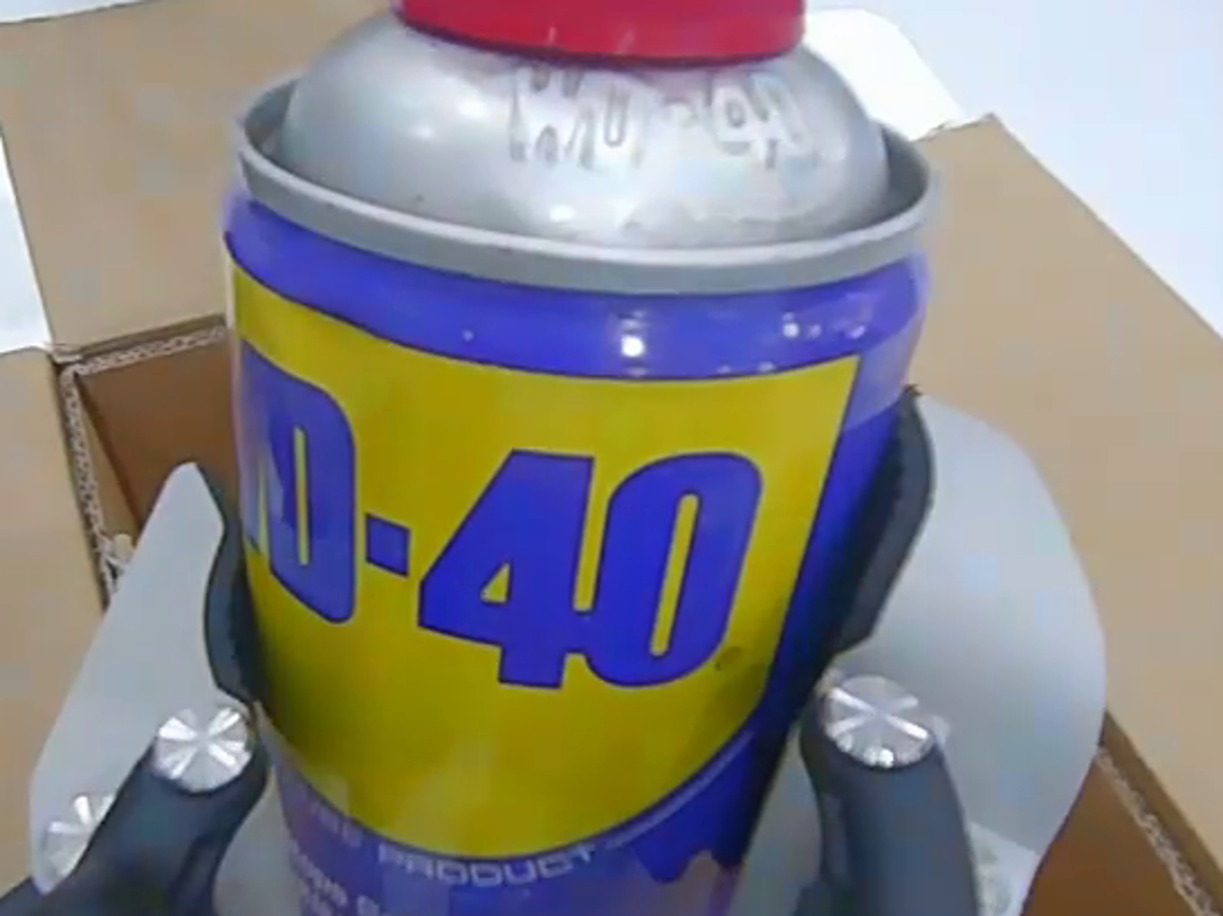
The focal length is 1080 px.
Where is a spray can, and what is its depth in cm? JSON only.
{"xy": [577, 259], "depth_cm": 7.4}
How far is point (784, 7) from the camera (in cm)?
8.2
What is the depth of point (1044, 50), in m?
1.750
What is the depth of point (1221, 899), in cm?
25.3
